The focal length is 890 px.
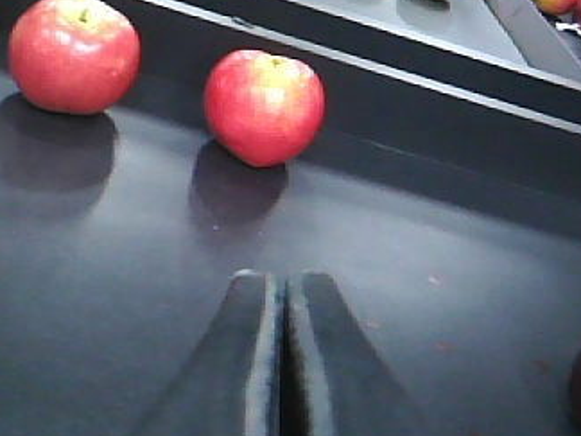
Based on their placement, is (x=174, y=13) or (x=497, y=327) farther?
(x=174, y=13)

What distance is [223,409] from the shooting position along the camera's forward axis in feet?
0.28

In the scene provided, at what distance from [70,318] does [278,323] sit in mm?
433

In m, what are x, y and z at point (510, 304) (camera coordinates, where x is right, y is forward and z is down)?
(0.165, 0.685, 0.064)

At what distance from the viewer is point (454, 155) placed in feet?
2.81

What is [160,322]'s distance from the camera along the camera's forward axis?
538 mm

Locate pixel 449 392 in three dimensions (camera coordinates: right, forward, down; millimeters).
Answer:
(99, 574, 108)

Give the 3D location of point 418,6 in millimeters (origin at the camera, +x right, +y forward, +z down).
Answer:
(190, 1294, -314)

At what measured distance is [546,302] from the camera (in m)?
0.70

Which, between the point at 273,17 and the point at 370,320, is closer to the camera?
the point at 370,320

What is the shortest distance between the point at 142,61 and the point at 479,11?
74.4 centimetres

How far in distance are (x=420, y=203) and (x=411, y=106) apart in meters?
0.11

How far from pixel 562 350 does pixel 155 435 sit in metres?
0.61

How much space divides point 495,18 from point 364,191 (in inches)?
28.69

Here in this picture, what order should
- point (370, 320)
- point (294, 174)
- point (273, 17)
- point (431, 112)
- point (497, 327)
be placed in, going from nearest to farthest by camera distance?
point (370, 320), point (497, 327), point (294, 174), point (431, 112), point (273, 17)

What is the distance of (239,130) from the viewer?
0.69 metres

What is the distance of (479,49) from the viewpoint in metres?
1.21

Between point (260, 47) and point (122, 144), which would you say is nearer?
point (122, 144)

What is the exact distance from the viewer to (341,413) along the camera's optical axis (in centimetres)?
8.4

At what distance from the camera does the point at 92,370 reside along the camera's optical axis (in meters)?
0.49

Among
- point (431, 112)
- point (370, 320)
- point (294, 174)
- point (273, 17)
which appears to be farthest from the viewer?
point (273, 17)

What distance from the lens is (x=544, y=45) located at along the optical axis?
3.955 ft

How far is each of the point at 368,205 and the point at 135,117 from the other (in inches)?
8.22
